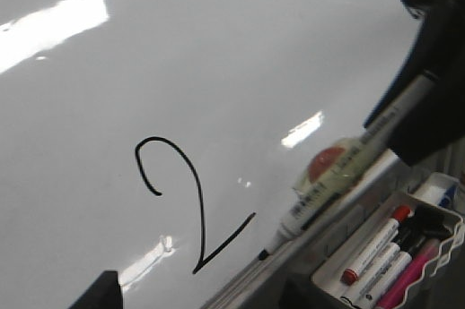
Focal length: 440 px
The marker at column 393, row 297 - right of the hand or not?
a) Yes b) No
a) Yes
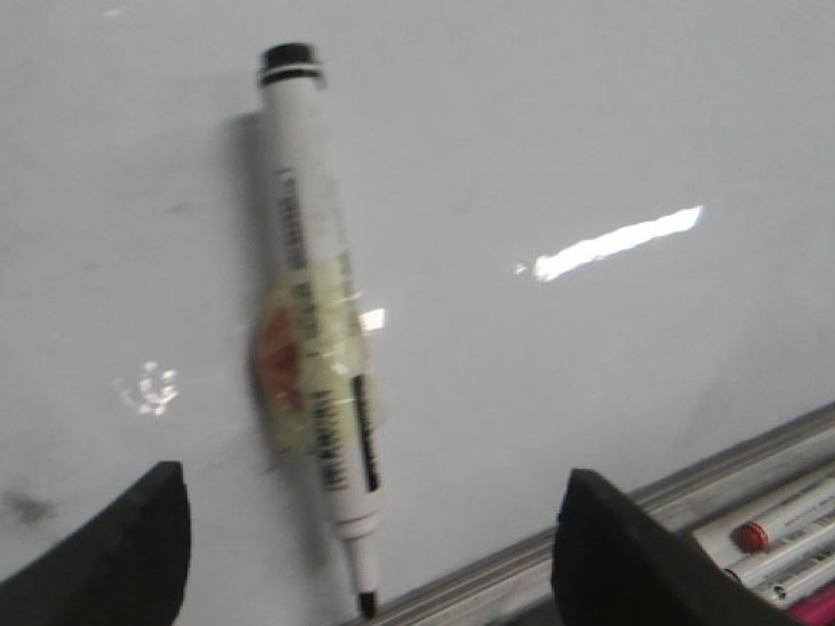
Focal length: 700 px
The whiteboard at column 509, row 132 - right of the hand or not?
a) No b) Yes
b) Yes
